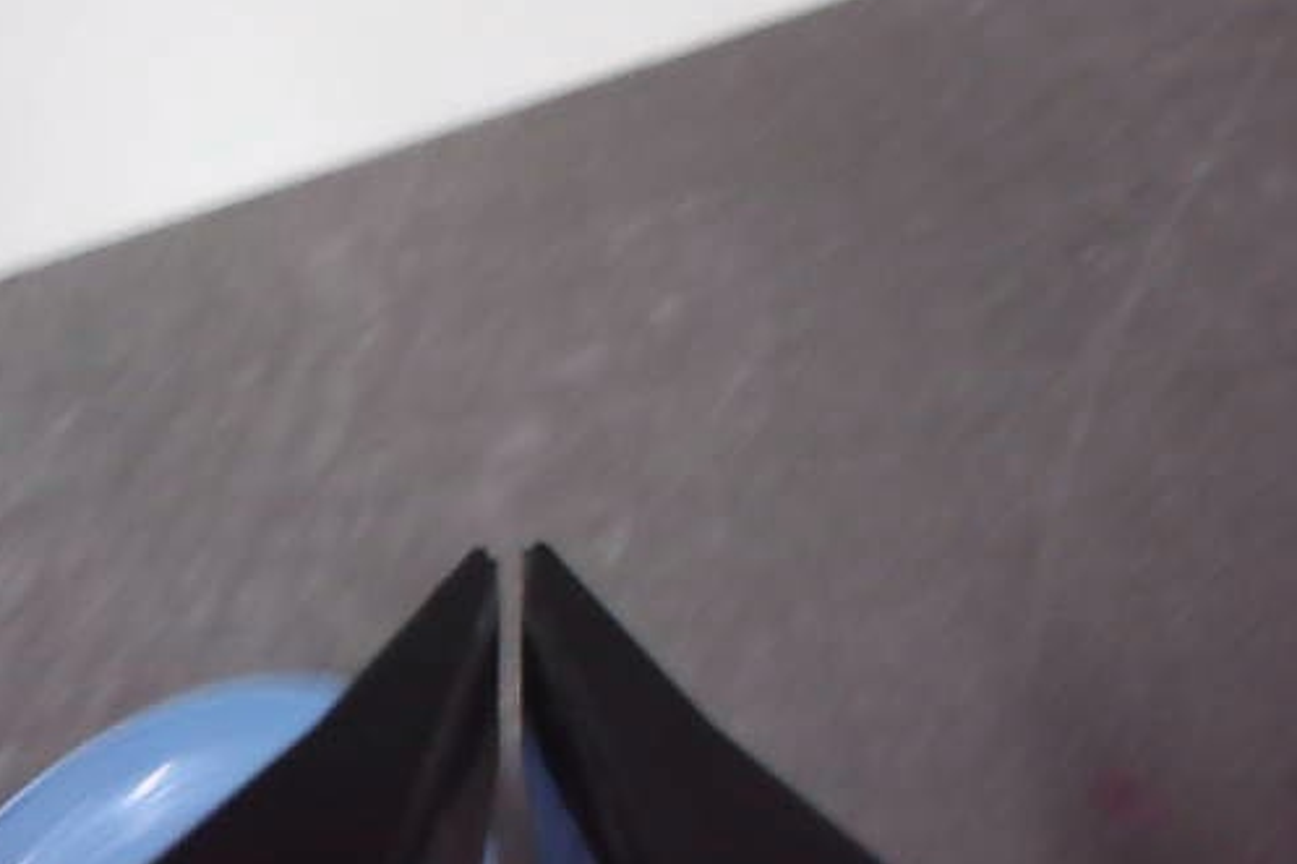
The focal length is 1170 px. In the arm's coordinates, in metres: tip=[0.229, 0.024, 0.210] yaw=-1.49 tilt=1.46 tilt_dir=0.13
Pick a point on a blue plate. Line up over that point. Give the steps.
Blue plate: pixel (144, 820)
Going straight down, the gripper lands: below the picture
Error right in the picture ≈ -0.195 m
Error up in the picture ≈ 0.153 m
Picture right, in the arm's axes = (cos(yaw), sin(yaw)) = (cos(-1.49), sin(-1.49)) = (0.081, -0.997)
Picture up, in the arm's axes = (-sin(yaw), cos(yaw)) = (0.997, 0.081)
Move = error right × picture right + error up × picture up = -0.195 × (0.081, -0.997) + 0.153 × (0.997, 0.081) = (0.137, 0.207) m
Target = tip + move = (0.229, 0.024) + (0.137, 0.207) = (0.366, 0.231) m
Distance to move = √(0.137² + 0.207²) = 0.248 m
Lined up to begin with (within 0.02 m)? 0.248 ≥ 0.02, so no
